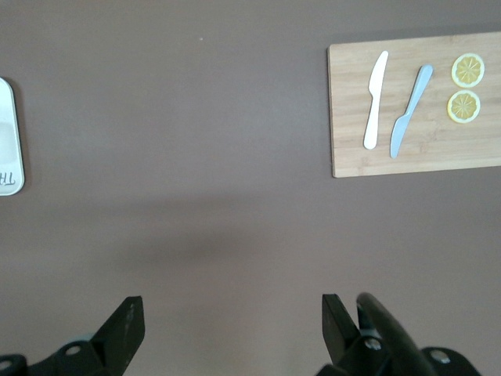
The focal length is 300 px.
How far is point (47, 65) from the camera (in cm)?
55.2
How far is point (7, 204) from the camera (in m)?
0.58
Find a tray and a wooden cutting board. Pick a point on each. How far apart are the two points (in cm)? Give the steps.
Tray: pixel (7, 137), depth ≈ 56.5 cm
Wooden cutting board: pixel (415, 153), depth ≈ 56.7 cm
Difference in the image plane ≈ 76.9 cm
Depth difference = 56.7 − 56.5 = 0.2 cm
Straight-line distance = √(difference in the image plane² + depth difference²) = √(76.9² + 0.2²) = 76.9 cm
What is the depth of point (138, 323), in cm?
14.5
